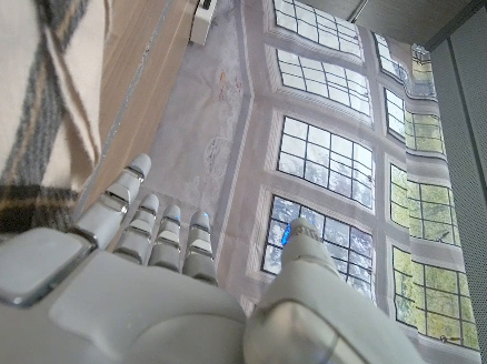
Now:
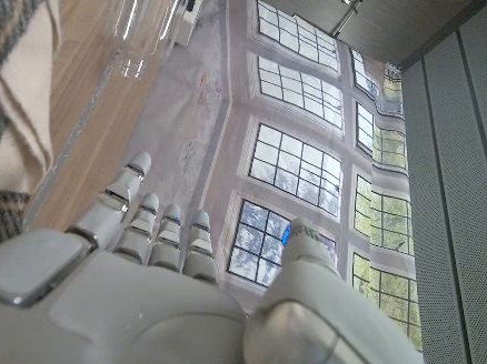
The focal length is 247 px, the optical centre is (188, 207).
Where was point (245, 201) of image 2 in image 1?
[275, 196]
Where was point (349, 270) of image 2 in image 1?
[389, 264]
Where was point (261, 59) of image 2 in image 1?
[280, 51]
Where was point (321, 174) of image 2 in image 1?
[352, 165]
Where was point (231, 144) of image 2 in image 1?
[256, 140]
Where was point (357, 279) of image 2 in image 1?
[398, 273]
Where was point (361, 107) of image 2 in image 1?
[390, 92]
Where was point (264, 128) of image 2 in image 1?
[289, 120]
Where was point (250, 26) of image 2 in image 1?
[267, 19]
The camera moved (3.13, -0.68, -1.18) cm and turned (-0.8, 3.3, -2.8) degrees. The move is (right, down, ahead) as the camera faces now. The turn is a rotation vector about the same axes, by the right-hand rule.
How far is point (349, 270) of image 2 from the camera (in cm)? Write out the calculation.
In image 1: (389, 264)
Lens distortion: small, but non-square pixels can throw off triangulation
Estimated depth: about 63.4 cm
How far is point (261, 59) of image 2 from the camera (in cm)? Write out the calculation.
In image 1: (280, 51)
Lens distortion: small, but non-square pixels can throw off triangulation
Estimated depth: about 79.9 cm
